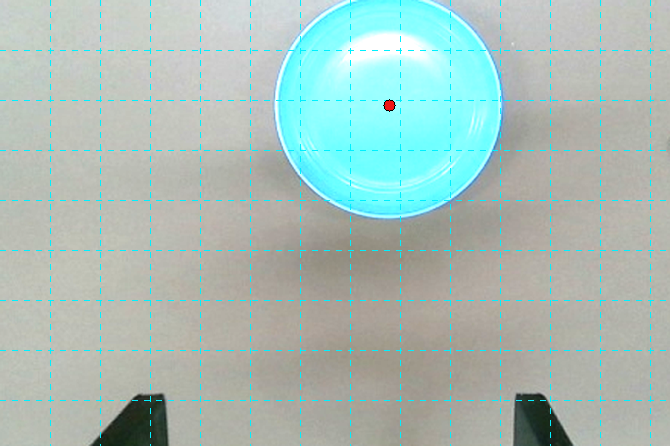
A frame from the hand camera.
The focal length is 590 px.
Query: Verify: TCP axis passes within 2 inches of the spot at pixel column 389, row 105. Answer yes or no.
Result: no
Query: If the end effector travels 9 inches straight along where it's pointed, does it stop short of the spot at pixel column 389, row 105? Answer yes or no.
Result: yes
